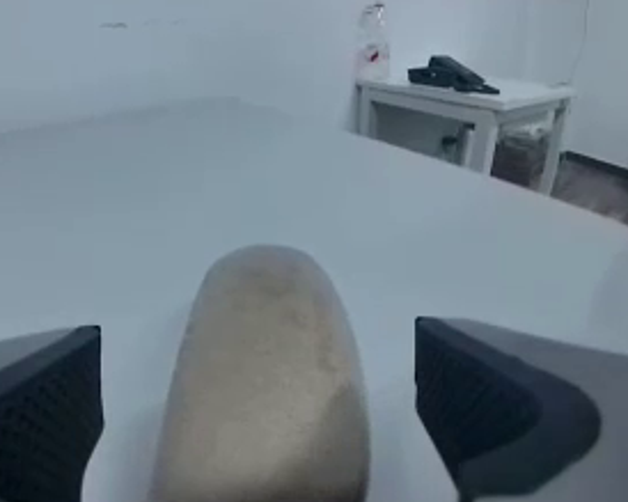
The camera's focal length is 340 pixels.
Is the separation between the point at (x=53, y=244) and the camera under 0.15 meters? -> no
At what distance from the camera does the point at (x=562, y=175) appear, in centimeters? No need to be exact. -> 208
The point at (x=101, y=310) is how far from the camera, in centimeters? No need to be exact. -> 21
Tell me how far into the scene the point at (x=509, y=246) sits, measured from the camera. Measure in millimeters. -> 284
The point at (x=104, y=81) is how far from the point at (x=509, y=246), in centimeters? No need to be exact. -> 79
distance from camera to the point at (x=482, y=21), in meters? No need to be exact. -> 1.25
